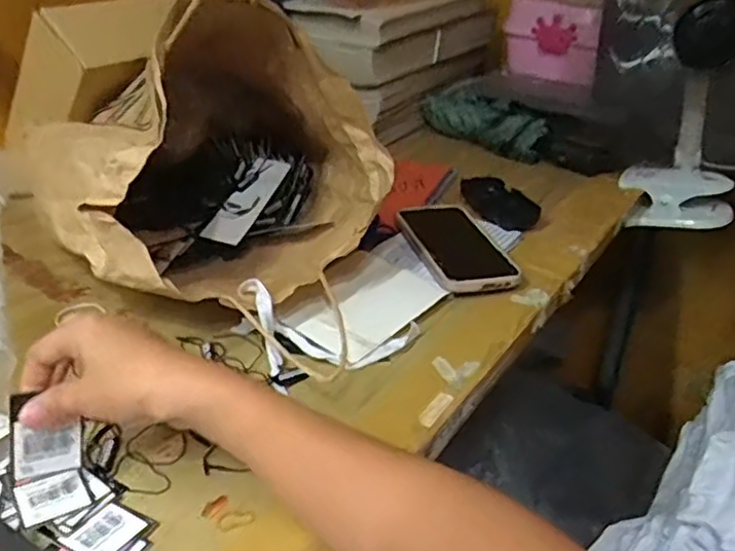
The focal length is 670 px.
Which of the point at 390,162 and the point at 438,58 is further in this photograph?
the point at 438,58

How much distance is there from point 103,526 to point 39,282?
31.6 cm

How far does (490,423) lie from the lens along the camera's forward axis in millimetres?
968

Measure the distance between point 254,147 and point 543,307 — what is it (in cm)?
33.0

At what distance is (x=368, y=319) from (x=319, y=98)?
187 mm

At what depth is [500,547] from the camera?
29.8 cm

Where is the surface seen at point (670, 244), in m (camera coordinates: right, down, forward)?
(0.475, -0.049, 1.029)

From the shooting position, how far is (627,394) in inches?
49.15

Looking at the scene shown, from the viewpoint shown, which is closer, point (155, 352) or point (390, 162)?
point (155, 352)

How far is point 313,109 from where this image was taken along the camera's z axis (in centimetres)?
58.6

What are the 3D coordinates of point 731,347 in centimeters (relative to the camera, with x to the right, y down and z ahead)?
(61.4, 12.2, 109.5)

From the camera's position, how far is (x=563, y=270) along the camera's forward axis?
65.5 centimetres

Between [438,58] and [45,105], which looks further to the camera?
[438,58]

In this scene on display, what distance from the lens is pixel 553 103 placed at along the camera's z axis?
99.3 cm

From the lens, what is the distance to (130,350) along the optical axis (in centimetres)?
34.2

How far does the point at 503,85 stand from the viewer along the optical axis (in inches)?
41.31

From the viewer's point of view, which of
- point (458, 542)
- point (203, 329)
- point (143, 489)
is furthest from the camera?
point (203, 329)

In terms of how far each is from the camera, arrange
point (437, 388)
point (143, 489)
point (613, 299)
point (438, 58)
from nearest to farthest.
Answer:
point (143, 489), point (437, 388), point (438, 58), point (613, 299)

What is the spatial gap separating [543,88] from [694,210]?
30.1 cm

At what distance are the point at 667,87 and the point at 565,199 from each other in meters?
0.17

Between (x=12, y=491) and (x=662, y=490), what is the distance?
2.339 ft

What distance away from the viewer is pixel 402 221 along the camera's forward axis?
690mm

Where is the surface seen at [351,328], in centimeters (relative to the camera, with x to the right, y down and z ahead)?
(-1.3, 4.3, 54.6)
